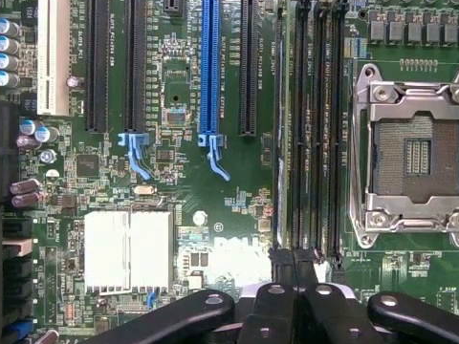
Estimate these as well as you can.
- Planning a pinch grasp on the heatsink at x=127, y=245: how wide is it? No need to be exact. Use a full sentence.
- From the image, the width of the heatsink at x=127, y=245 is estimated at 45 millimetres.
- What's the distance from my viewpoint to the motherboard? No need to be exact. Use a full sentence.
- The motherboard is at a depth of 206 millimetres.
